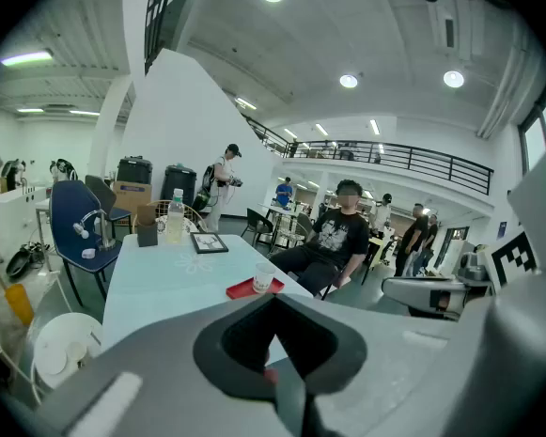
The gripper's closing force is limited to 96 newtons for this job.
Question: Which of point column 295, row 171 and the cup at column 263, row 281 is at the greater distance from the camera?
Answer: Point column 295, row 171.

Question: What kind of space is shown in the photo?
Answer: It is a large, white-walled indoor space with a railed upper level.

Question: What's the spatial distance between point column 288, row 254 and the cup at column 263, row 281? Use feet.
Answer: 2.5 feet.

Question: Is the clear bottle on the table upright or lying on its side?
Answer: Upright

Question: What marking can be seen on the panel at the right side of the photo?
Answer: It has a blocky black-and-white square pattern, like a fiducial marker.

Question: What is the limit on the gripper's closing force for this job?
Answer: 96 newtons

